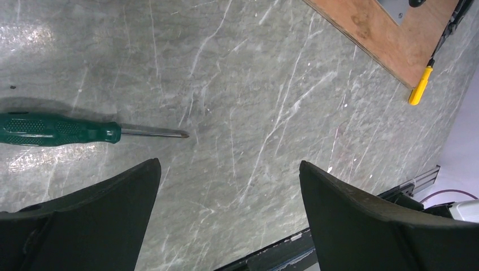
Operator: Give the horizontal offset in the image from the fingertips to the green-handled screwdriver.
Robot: Close to 6.0 inches to the left.
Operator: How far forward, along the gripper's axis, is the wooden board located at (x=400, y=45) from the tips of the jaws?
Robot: 12.5 inches.
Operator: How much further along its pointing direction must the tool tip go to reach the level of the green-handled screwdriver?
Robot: 1.5 inches in the pointing direction.
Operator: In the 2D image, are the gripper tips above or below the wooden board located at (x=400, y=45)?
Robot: In the 2D image, the gripper tips are below the wooden board located at (x=400, y=45).
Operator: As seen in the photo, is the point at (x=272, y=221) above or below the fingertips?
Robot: The point at (x=272, y=221) appears below the fingertips in the photo.
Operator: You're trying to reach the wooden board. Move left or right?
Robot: Right.
